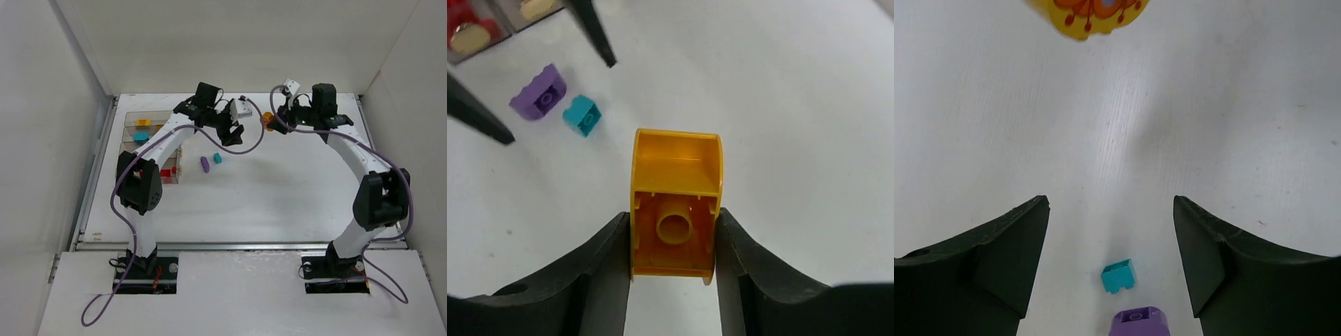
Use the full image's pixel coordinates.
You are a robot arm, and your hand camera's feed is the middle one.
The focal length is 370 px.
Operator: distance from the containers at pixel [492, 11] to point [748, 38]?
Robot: about 28.7 centimeters
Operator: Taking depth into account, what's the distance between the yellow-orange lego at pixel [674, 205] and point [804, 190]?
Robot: about 26.5 centimeters
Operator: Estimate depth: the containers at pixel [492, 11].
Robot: about 40.6 centimeters
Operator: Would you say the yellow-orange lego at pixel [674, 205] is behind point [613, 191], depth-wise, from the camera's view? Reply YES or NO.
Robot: NO
